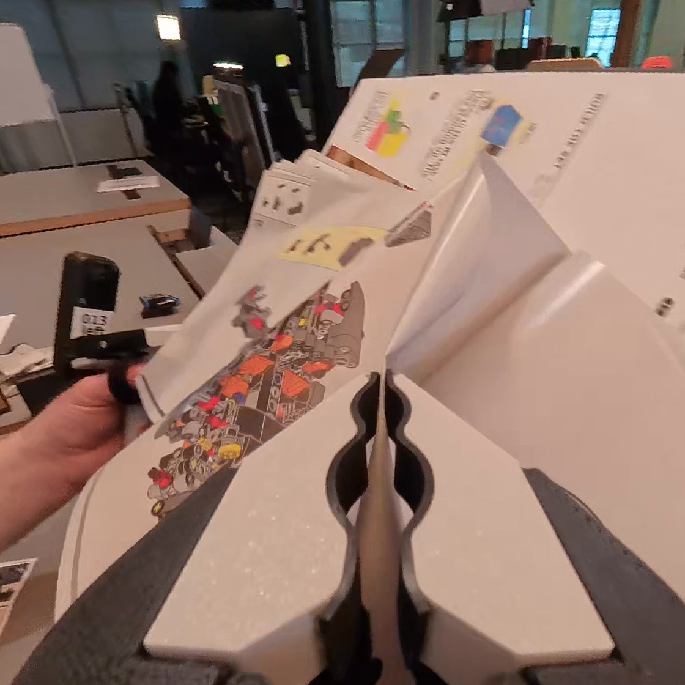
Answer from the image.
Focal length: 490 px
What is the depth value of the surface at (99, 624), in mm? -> 64 millimeters
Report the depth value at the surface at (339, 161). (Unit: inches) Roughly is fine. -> 16 inches
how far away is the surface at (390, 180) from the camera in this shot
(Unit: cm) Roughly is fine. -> 37 centimeters
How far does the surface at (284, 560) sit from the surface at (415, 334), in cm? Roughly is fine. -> 13 centimeters
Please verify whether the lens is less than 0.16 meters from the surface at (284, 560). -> Yes
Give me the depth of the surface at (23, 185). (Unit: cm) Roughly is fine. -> 237 centimeters
